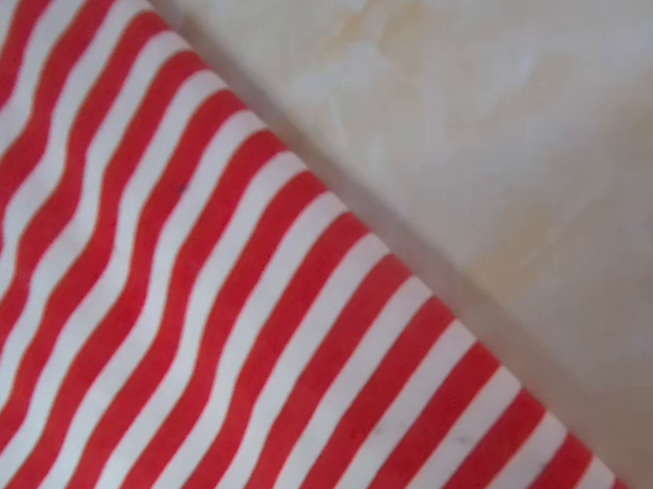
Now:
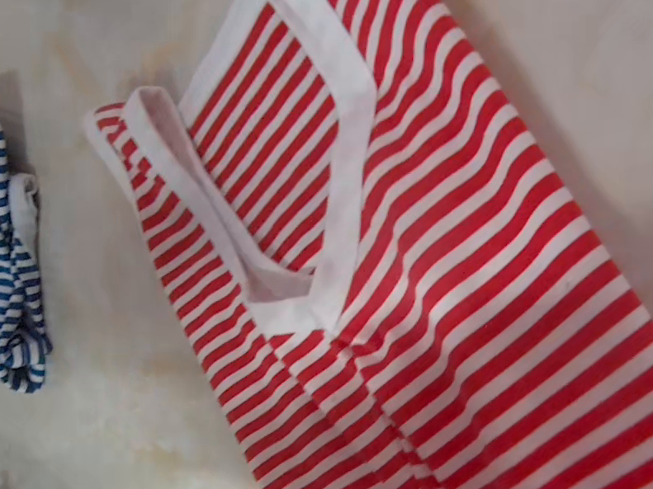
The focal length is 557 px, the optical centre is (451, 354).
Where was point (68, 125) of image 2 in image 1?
out of view
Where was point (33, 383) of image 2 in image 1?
out of view
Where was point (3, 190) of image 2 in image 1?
out of view
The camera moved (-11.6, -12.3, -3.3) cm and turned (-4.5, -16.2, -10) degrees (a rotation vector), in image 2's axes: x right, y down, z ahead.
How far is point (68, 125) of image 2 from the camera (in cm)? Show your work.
In image 1: out of view, so can't triangulate
Depth by eye ≈ 33.0 cm
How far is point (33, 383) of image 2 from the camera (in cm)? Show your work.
In image 1: out of view, so can't triangulate
Depth by eye ≈ 40.1 cm
